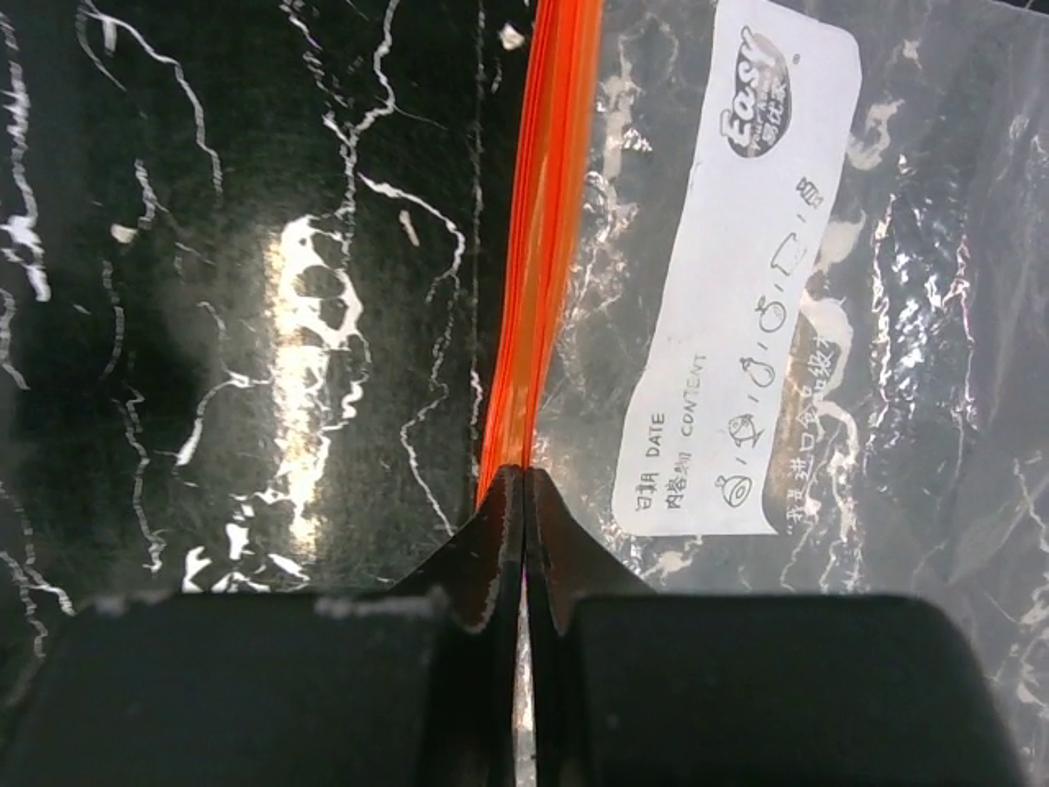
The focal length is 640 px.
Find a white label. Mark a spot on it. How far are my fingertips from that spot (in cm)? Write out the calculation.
Where the fingertips would meet: pixel (523, 484), depth ≈ 14.9 cm
White label: pixel (784, 69), depth ≈ 19.9 cm
Ahead = object depth - fingertip depth = 19.9 - 14.9 = 5.0 cm
Right of the fingertips ≈ 8.1 cm
Down from the fingertips ≈ -12.3 cm
Straight-line distance = √(ahead² + right² + down²) = √(5.0² + 8.1² + (-12.3)²) = 15.6 cm
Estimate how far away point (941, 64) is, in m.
0.201
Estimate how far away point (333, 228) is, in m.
0.206
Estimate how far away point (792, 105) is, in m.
0.202
